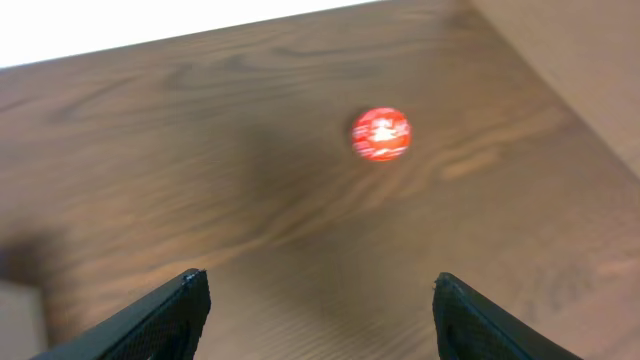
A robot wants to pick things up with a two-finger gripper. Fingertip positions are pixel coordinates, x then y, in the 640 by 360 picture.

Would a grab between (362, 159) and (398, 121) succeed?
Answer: Yes

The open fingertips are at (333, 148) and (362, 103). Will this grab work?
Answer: No

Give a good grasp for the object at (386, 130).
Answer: [[347, 123], [412, 152]]

